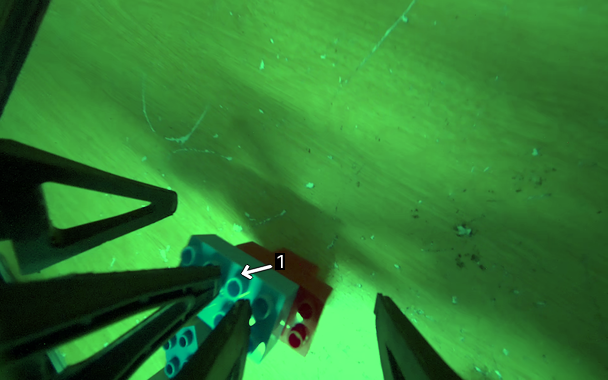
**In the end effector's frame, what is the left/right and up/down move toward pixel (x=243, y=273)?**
left 0.032 metres, up 0.006 metres

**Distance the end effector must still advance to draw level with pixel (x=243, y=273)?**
about 0.013 metres

